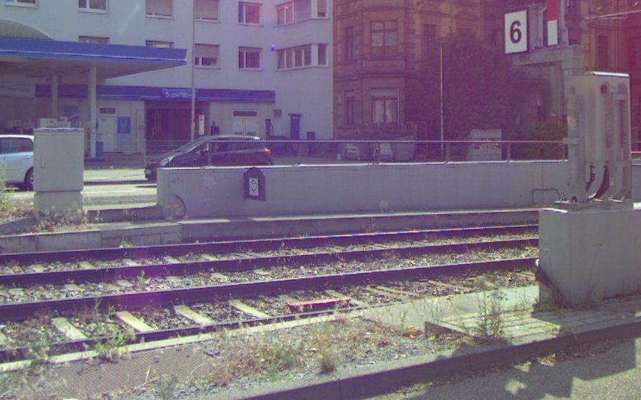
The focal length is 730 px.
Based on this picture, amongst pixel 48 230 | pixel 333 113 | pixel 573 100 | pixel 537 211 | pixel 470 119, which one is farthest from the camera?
pixel 333 113

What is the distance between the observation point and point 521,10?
21.3ft

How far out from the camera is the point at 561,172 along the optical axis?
18961 millimetres

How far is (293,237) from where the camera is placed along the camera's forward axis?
12.4 meters

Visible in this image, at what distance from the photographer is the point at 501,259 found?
10.8 metres

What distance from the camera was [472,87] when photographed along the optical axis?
3763 centimetres

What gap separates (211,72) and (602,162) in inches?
1581

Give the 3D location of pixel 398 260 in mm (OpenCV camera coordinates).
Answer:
(1068, 791, 10658)

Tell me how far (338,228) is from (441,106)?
24876 mm

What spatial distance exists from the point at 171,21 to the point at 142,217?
33.6m

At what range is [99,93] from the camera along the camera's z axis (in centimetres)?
4074

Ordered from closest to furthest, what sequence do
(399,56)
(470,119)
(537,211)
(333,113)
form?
1. (537,211)
2. (470,119)
3. (399,56)
4. (333,113)

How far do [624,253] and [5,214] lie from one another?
869 centimetres

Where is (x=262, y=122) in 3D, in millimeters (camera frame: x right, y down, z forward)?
(-3513, -4476, 43968)

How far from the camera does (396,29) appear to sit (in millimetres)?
40922

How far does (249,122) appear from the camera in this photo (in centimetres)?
4702

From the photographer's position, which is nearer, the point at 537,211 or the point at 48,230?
the point at 48,230

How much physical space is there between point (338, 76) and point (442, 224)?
3046cm

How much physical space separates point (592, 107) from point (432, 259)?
155 inches

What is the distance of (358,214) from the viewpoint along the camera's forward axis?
14.2 m

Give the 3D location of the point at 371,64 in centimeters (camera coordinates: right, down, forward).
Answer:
(282, -733, 4117)

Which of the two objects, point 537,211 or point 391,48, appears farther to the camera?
point 391,48
